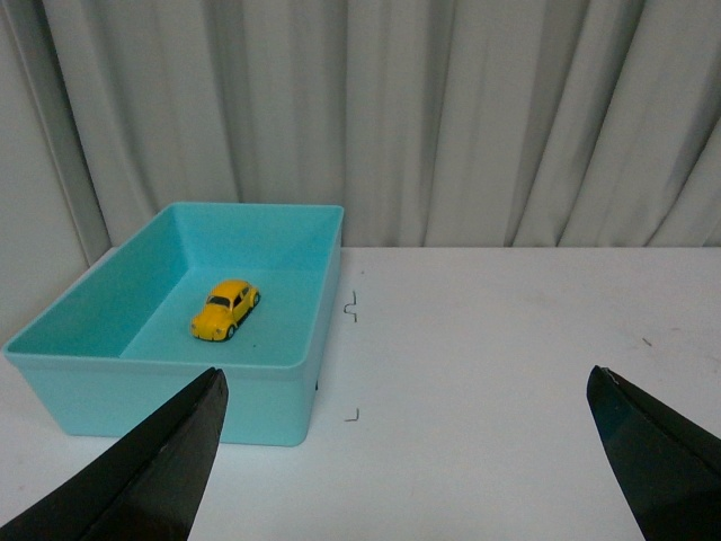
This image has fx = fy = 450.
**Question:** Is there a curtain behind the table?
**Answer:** Yes, a pale curtain hangs behind the table.

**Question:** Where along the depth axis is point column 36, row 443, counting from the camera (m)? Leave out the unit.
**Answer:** 0.391

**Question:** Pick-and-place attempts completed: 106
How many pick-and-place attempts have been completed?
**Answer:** A total of 106 pick-and-place attempts have been completed.

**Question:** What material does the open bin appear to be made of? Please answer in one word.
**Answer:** Plastic

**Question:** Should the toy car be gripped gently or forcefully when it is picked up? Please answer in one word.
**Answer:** Gently

